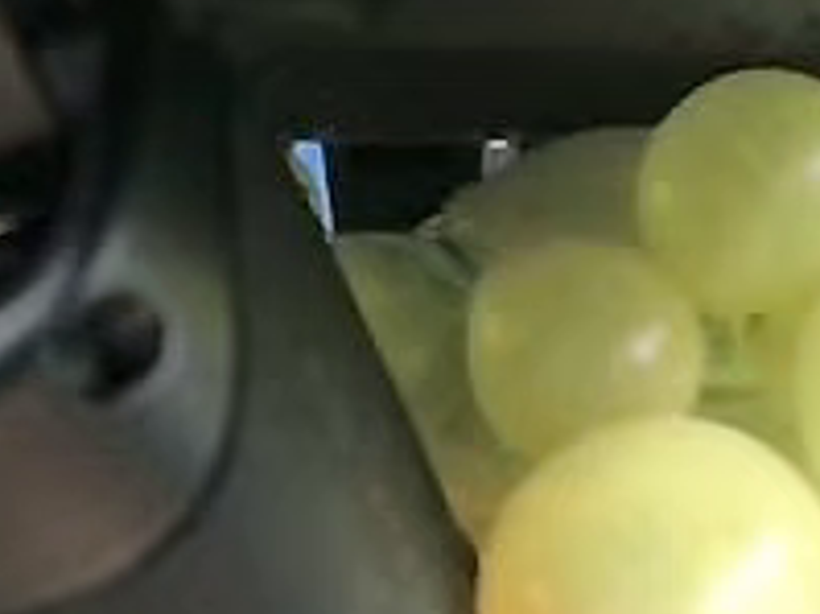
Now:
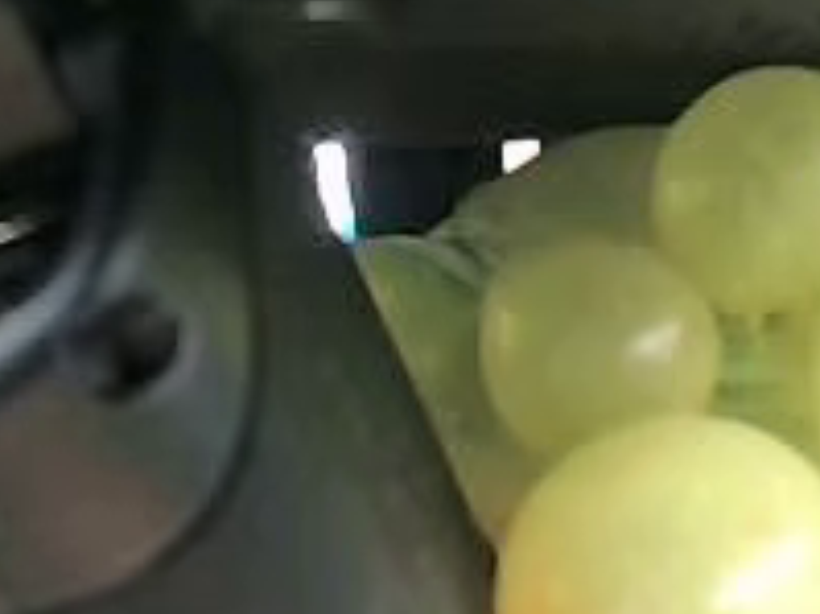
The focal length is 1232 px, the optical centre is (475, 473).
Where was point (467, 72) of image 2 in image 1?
on the gripper
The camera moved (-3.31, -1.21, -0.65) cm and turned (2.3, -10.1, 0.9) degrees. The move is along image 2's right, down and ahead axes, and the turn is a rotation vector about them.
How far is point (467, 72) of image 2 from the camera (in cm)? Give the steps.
Match in image 1: it moves with the camera, so can't triangulate
Depth by eye: about 7.5 cm
